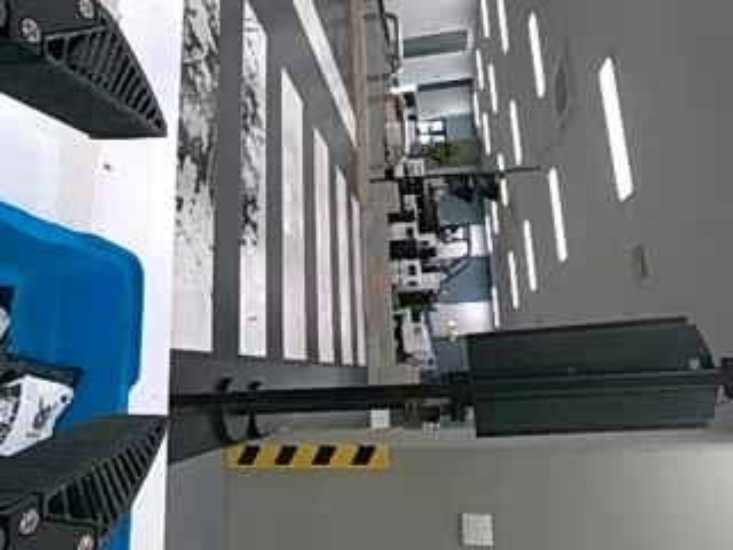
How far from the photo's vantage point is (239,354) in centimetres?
267.0

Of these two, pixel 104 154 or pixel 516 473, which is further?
pixel 516 473

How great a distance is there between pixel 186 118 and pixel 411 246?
5.974 metres

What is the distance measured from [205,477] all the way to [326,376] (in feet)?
7.945

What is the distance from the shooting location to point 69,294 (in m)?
0.439

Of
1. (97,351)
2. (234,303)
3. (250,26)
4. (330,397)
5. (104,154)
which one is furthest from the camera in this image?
(250,26)

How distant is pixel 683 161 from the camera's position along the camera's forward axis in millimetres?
3392

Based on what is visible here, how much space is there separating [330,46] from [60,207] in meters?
6.018

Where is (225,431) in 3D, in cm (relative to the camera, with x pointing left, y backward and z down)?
(69.5, -241.3, 77.1)

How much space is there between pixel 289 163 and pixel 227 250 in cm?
148.1

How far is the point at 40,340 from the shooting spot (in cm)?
42.0

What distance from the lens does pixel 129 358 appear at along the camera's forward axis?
0.443 m

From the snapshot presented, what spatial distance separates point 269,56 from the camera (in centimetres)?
357.6

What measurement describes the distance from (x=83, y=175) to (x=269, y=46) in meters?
3.488

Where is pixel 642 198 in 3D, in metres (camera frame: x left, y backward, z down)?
(-2.164, -3.982, -0.605)

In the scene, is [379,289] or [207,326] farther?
[379,289]

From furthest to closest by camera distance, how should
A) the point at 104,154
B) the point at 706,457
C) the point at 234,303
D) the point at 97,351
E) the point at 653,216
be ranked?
the point at 653,216 → the point at 234,303 → the point at 706,457 → the point at 104,154 → the point at 97,351

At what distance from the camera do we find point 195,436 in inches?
84.42

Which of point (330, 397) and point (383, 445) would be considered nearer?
point (330, 397)

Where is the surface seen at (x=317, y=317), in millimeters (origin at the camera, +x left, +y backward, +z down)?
(439, -4362, 372)

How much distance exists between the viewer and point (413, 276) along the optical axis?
7.981 meters

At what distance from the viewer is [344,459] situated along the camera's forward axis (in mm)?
2322

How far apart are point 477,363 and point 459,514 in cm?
90.7
